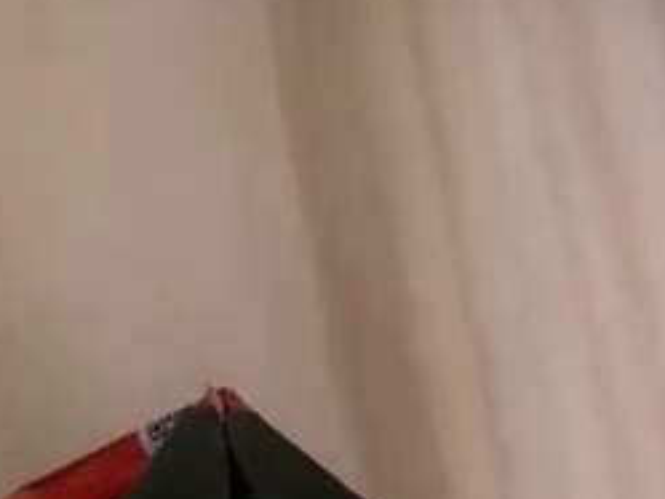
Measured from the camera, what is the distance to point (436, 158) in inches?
11.46

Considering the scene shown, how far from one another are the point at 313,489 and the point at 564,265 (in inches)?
9.24

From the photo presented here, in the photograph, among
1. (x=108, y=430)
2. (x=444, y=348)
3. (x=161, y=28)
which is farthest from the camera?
(x=444, y=348)

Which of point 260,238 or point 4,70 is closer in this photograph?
point 4,70

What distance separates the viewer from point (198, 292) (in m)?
0.253

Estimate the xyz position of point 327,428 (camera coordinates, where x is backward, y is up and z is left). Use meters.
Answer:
(-0.263, -0.054, 0.003)

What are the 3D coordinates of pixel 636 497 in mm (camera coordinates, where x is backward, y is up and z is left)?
(-304, -81, -96)

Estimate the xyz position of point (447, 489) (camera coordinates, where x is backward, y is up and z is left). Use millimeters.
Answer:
(-276, -74, -34)

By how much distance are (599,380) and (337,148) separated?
0.378 ft

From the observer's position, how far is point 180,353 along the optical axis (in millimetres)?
248

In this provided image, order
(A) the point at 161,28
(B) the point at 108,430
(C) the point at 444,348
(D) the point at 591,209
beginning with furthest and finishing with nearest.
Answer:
(D) the point at 591,209
(C) the point at 444,348
(A) the point at 161,28
(B) the point at 108,430

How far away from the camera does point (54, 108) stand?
9.56 inches

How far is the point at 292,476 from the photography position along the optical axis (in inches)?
3.38

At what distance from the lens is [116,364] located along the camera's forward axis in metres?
0.240

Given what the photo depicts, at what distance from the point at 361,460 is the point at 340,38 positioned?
0.430 feet

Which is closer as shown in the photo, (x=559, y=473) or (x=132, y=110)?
(x=132, y=110)

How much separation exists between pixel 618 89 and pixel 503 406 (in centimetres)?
11.7

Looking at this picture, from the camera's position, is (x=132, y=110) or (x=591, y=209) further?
(x=591, y=209)

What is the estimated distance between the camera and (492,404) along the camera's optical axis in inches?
11.30

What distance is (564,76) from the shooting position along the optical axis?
0.315m

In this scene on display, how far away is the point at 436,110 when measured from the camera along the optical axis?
0.294m

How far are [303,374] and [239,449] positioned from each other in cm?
17.1

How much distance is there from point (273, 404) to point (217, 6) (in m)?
0.122
